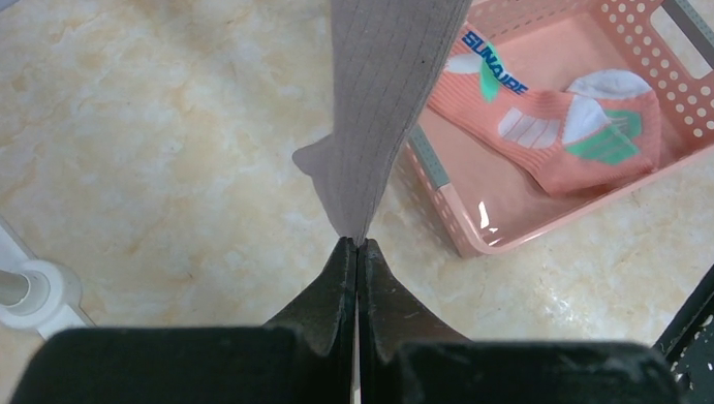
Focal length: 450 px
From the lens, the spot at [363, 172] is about fourteen centimetres away.
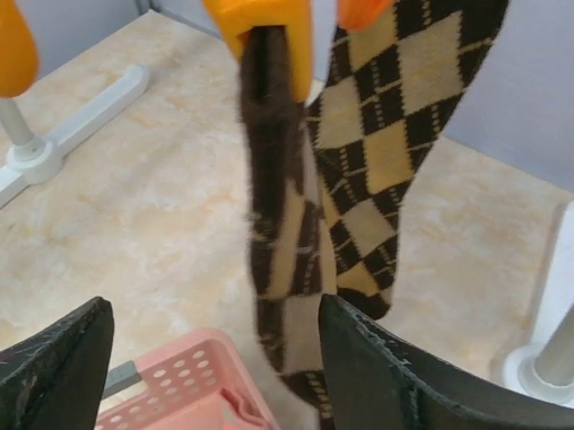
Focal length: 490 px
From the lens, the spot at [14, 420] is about seven centimetres away.
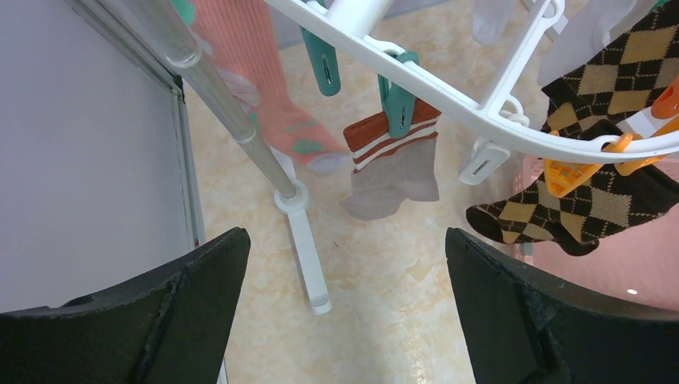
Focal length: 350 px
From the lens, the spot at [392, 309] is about fifty-two centimetres away.
